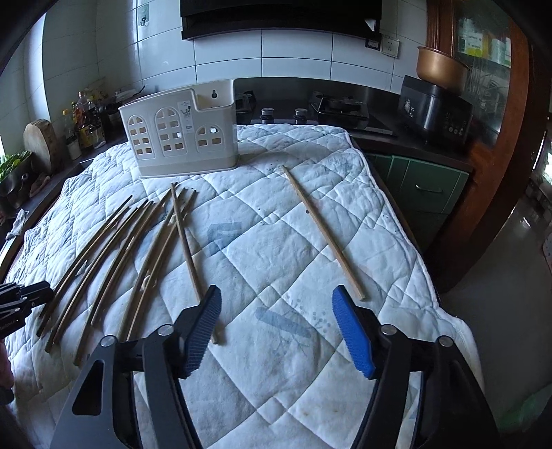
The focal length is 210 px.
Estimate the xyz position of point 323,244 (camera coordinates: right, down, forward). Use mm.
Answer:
(50, 9, 217)

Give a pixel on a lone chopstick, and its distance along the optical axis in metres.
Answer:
(324, 231), 0.222 metres

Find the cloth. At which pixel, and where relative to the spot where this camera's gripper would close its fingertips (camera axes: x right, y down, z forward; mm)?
(293, 345), offset (13, 47, 16)

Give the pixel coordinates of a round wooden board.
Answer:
(41, 142)

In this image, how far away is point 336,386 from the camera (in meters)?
0.120

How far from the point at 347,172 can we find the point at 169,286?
0.295 metres

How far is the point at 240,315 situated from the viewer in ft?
0.539

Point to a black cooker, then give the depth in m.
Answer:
(435, 111), 0.472 m

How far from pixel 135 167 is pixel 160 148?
0.135 meters

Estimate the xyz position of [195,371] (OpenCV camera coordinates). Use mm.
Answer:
(-60, 103, 128)

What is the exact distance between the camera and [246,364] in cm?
13.5

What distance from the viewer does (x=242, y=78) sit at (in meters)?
0.805

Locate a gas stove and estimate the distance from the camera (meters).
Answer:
(342, 107), 0.652 meters

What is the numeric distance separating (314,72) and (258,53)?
0.906 ft

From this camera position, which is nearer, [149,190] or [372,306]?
[372,306]

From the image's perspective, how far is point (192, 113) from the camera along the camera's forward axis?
250 mm

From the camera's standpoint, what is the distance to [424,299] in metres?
0.162

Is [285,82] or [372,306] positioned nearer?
[372,306]

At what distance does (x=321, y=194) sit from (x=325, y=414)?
0.818 feet

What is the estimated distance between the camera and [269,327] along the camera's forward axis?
0.157m

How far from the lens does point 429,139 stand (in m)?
0.555

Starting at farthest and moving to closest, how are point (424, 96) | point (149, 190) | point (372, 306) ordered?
point (424, 96) > point (149, 190) > point (372, 306)

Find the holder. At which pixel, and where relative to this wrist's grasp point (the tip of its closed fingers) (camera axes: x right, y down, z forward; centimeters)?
(179, 138), offset (-14.6, -18.4, 14.9)
